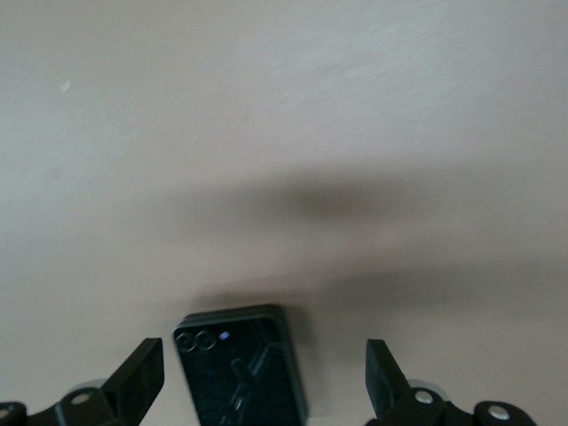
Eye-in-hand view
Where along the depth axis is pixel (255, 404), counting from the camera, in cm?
21.6 centimeters

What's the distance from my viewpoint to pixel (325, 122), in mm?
182 millimeters

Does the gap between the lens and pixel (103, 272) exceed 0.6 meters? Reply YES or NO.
NO

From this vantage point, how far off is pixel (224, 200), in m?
0.201 meters

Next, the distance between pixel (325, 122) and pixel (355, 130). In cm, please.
1.6 centimeters

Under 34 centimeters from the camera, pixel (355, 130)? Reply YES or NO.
YES

